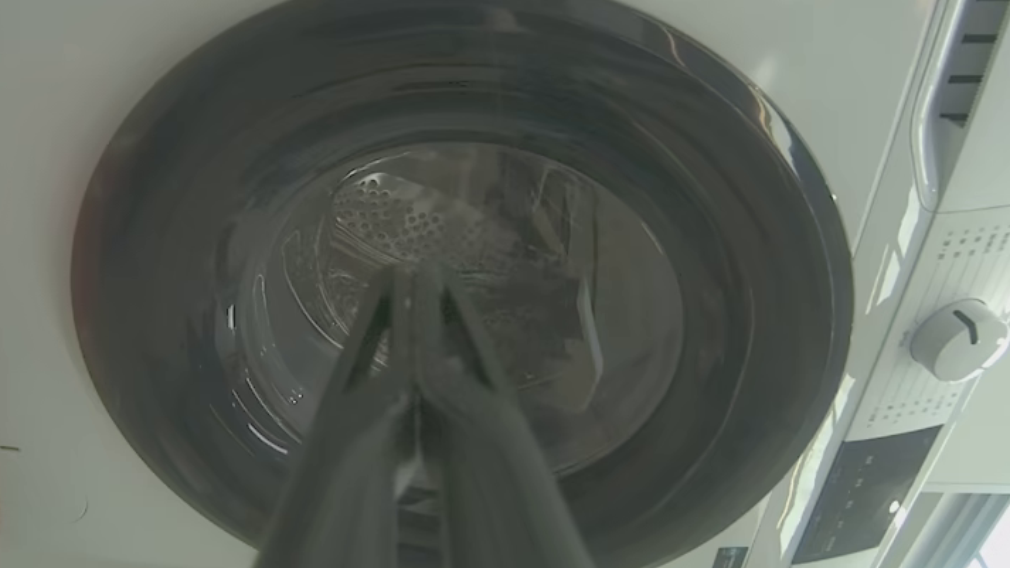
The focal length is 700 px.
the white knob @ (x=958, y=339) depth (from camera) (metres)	0.460
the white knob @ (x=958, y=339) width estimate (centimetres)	5.9
